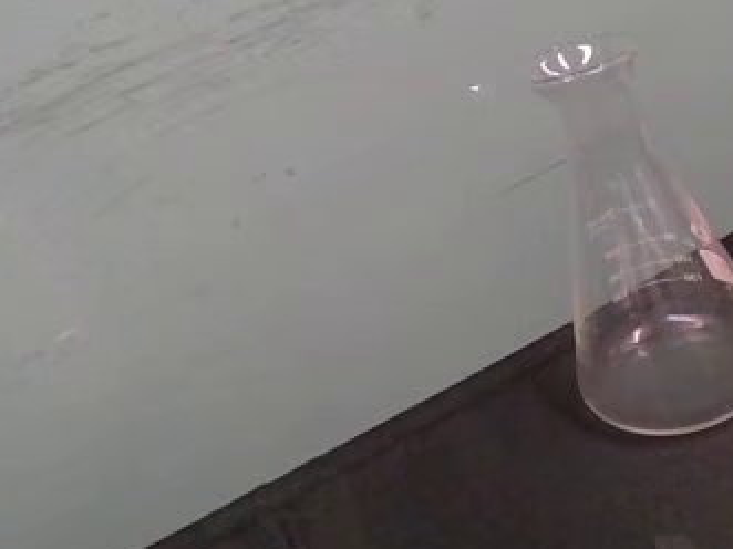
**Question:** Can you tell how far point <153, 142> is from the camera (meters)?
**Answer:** 0.580 meters

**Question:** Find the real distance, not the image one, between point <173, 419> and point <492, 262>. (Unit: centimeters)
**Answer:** 25.7 centimeters

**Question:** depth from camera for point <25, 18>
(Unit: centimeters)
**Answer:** 54.5 centimeters

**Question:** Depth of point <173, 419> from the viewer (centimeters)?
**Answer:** 64.6 centimeters

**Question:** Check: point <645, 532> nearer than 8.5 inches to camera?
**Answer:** nope

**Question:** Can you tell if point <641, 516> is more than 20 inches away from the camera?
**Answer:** nope

